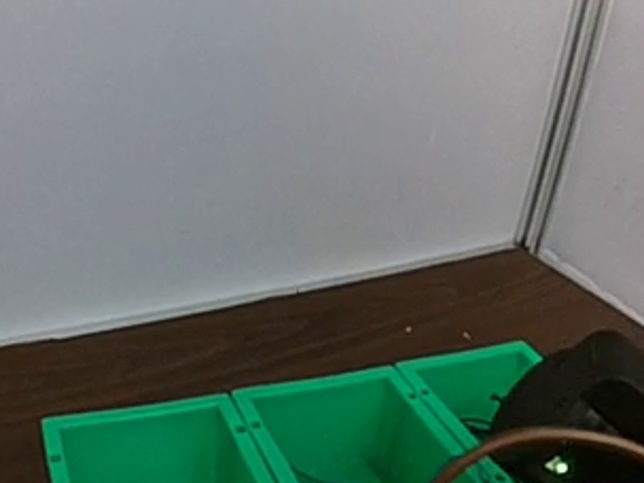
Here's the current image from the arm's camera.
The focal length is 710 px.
the spot at (66, 221) compared to the spot at (5, 469), nearer	the spot at (5, 469)
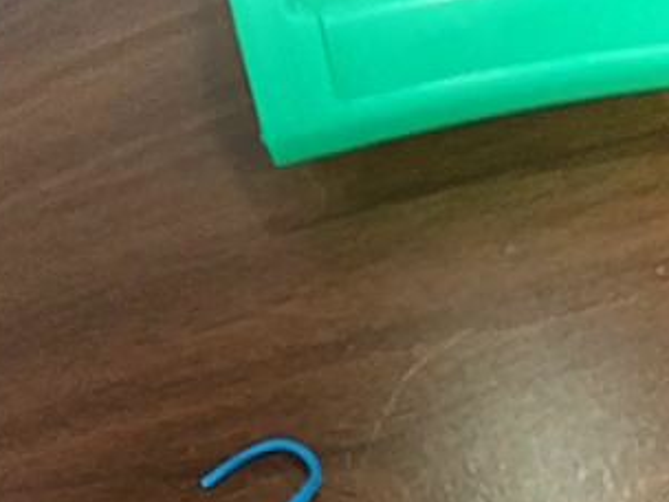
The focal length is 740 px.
the spot at (421, 137) compared to the spot at (498, 53), nearer	the spot at (498, 53)
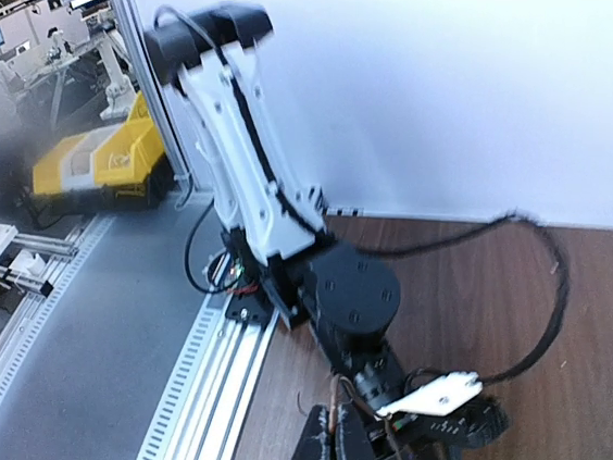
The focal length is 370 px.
the spot at (219, 457) compared to the spot at (405, 405), nearer	the spot at (405, 405)
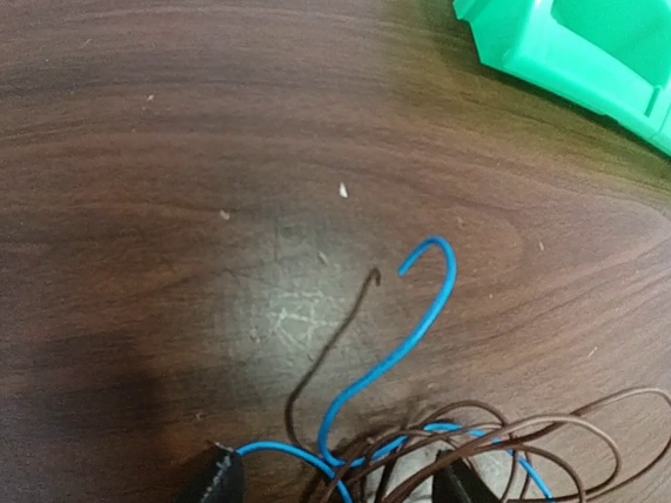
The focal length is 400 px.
the spot at (509, 420) compared to the spot at (127, 354), nearer	the spot at (127, 354)
